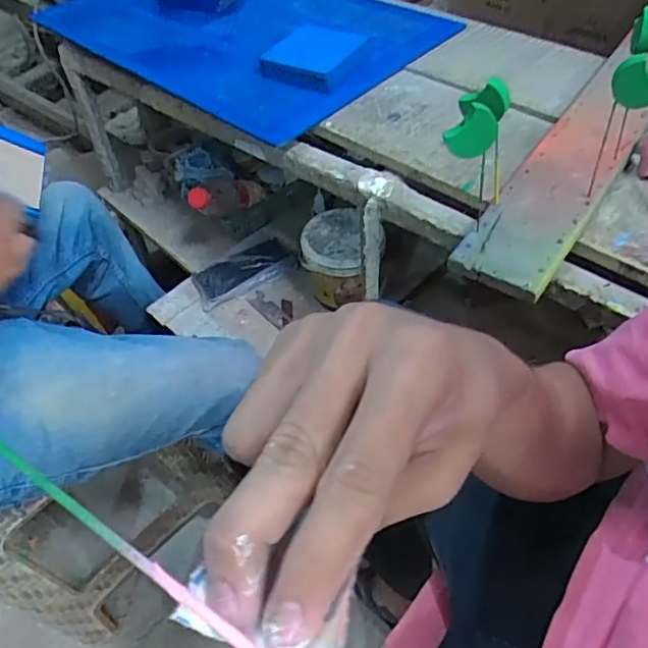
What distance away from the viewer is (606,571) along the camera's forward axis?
1.278ft

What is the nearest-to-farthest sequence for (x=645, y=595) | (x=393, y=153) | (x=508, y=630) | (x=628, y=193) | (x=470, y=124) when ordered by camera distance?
1. (x=645, y=595)
2. (x=508, y=630)
3. (x=470, y=124)
4. (x=628, y=193)
5. (x=393, y=153)

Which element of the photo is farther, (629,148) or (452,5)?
(452,5)

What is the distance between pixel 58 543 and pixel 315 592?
3.692 feet

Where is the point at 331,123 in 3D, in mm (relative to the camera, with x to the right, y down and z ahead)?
(10, -253, 741)

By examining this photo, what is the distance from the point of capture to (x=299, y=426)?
16.6 centimetres

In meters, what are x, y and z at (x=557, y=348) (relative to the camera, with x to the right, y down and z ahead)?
(0.372, 0.040, 0.933)

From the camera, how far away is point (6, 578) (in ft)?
2.387

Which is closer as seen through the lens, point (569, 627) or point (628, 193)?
point (569, 627)

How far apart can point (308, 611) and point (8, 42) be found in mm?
2619

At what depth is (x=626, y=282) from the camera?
1.851 feet

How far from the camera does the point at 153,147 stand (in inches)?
48.92

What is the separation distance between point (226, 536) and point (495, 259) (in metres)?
0.458

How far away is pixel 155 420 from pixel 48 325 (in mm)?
191

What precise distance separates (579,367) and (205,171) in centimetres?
83.8

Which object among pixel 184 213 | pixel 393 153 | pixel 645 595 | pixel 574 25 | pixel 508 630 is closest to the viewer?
pixel 645 595

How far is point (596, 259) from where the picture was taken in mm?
570

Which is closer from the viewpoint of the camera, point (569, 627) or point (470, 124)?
point (569, 627)

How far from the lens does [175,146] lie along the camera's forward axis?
123.3 centimetres

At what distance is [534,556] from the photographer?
41.8cm

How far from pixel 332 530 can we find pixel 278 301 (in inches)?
34.22

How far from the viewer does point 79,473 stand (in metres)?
0.603

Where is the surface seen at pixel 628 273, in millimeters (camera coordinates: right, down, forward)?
(290, -48, 559)
